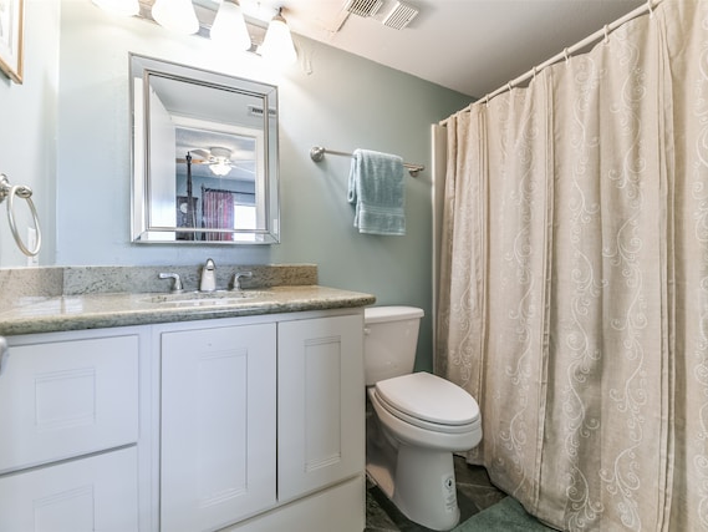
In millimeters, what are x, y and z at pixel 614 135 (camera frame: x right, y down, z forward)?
(936, -470, 1058)

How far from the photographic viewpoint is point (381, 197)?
1609 mm

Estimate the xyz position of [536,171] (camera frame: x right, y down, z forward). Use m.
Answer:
(0.80, -0.41, 1.30)

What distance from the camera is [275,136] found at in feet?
4.77

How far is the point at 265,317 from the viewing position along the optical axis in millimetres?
953

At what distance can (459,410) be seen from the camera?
1.15 m

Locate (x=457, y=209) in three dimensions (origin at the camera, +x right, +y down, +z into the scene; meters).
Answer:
(0.59, -0.32, 1.73)

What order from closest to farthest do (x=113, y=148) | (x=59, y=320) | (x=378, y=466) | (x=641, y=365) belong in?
(x=59, y=320) → (x=641, y=365) → (x=113, y=148) → (x=378, y=466)

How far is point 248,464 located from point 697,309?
1401 mm

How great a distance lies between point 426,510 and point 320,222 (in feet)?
4.31

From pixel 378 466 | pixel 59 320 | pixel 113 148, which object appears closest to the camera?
pixel 59 320

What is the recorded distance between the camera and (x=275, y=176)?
1.45 metres

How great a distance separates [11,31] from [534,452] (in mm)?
2162

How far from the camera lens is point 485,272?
1536 mm

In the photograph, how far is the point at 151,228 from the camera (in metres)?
1.25

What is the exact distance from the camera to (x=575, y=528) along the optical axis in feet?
3.60

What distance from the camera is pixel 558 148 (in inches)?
48.4

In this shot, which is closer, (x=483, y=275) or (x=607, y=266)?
(x=607, y=266)

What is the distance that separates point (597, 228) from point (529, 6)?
995 millimetres

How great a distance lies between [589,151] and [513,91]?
1.65 feet

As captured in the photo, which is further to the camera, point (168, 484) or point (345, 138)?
point (345, 138)

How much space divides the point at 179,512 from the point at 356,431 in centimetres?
54

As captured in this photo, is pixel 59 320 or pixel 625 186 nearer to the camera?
pixel 59 320
